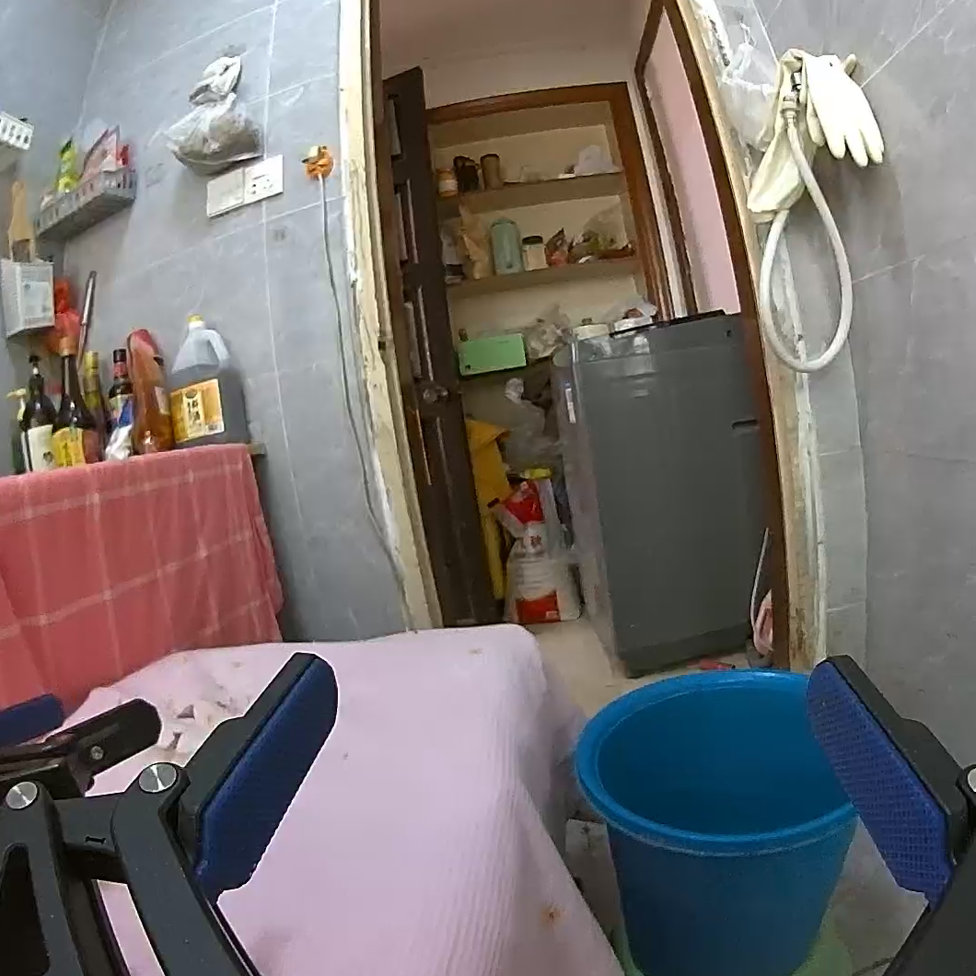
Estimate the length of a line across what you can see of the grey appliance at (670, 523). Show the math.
Actual size ≈ 82.9 cm
Edge pixels: (645, 328), (688, 658)
Size in the image = √((688 - 645)² + (658 - 328)²) = 333 px
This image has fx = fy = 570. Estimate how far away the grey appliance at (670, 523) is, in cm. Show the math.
Depth = focal length · actual size / size in the image = 570 · 82.9 / 333 = 141.9 cm
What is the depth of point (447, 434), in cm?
172.2
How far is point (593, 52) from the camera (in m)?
1.905
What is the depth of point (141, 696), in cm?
40.7
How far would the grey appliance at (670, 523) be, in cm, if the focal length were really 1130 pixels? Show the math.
Depth = focal length · actual size / size in the image = 1130 · 82.9 / 333 = 281.3 cm
